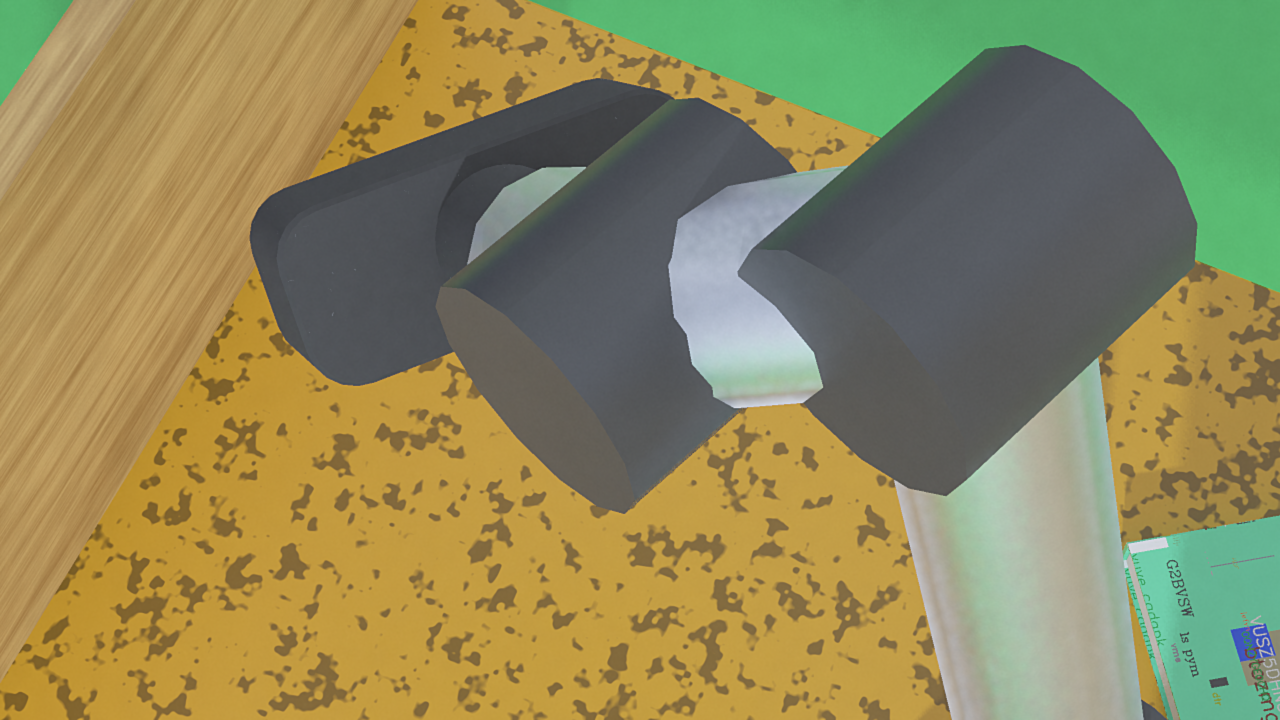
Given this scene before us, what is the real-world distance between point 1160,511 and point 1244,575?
48 millimetres

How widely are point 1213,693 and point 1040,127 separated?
48.8 centimetres

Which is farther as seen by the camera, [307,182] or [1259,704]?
[1259,704]

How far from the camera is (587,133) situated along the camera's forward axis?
27.80 inches

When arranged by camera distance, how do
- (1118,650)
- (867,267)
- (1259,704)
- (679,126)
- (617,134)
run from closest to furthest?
1. (867,267)
2. (679,126)
3. (1118,650)
4. (617,134)
5. (1259,704)

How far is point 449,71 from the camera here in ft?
3.60

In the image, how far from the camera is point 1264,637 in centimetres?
95.5

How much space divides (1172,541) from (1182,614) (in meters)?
0.03

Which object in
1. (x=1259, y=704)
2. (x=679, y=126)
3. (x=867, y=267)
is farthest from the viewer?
(x=1259, y=704)

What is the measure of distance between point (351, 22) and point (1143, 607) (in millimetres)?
424

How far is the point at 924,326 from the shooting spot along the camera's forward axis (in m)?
0.50

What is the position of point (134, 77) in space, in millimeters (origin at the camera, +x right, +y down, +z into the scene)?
(-184, -103, 862)

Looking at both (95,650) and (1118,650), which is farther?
(95,650)

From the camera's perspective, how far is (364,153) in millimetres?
1077

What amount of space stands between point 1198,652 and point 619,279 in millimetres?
485

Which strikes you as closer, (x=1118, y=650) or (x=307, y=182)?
(x=1118, y=650)

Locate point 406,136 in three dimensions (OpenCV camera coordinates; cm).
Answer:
(-10.7, -10.2, 108.1)

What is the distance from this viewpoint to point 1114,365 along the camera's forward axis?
1.03 meters

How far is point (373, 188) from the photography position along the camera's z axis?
2.258 feet

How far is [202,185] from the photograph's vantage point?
96.0 cm

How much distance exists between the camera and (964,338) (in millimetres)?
499

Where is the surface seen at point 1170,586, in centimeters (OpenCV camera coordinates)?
(21.6, 9.2, 96.5)

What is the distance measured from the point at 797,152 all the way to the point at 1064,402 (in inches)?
21.42
